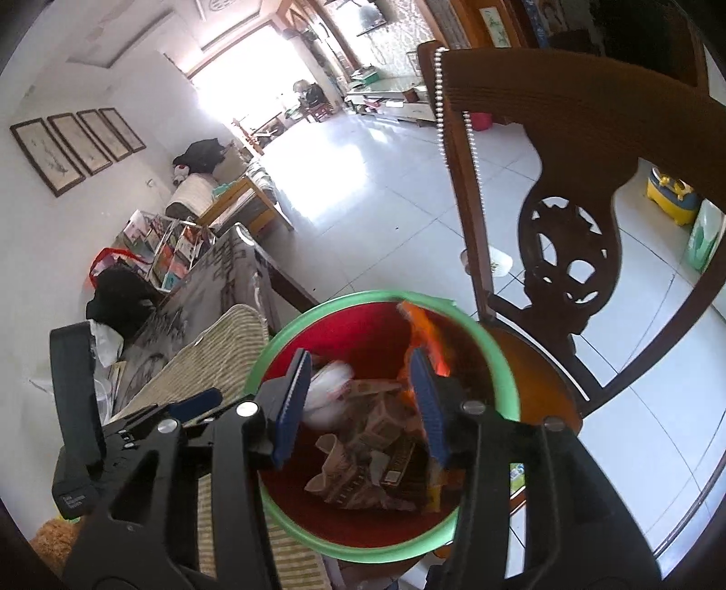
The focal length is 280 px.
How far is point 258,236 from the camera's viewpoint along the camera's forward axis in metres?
2.285

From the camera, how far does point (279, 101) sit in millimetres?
4157

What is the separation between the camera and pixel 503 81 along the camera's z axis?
20.8 cm

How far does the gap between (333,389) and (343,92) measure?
4883 millimetres

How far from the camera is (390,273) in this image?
1390 mm

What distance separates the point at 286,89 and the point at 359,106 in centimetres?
200.8

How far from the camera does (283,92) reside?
4056 millimetres

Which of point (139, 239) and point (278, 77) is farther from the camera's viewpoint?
point (278, 77)

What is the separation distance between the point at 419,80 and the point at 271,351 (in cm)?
275.5

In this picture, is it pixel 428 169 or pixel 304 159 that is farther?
pixel 304 159

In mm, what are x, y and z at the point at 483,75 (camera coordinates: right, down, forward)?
(135, -231, 222)

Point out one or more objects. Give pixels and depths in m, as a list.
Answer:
- wad (329, 386): 0.271 m
- bin (502, 365): 0.167 m
- orange bag (427, 338): 0.227 m

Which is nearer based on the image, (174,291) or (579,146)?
(579,146)

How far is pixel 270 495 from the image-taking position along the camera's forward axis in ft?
0.595

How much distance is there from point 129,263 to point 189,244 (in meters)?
0.548

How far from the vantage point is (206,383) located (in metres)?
0.388

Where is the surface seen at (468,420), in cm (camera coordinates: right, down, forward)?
(3.1, 3.9, 6.9)

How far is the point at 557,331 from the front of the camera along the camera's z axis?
14.34 inches
